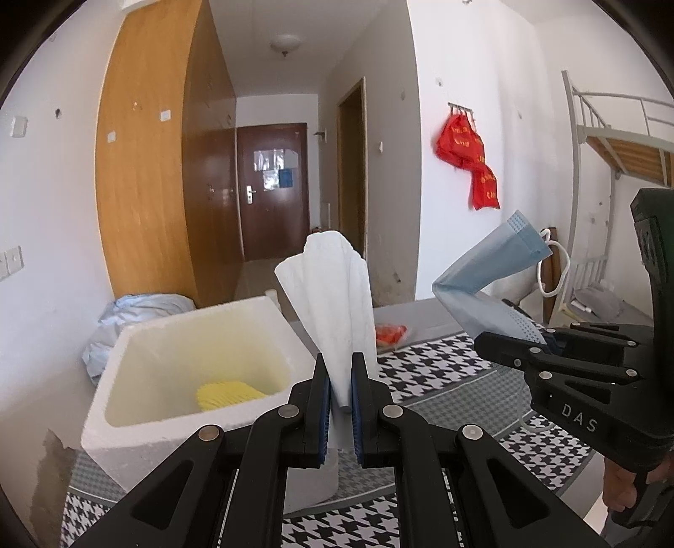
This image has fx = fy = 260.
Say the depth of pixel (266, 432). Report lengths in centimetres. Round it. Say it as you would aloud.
seven centimetres
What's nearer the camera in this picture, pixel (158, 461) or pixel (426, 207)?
pixel (158, 461)
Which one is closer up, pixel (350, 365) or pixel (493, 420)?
pixel (350, 365)
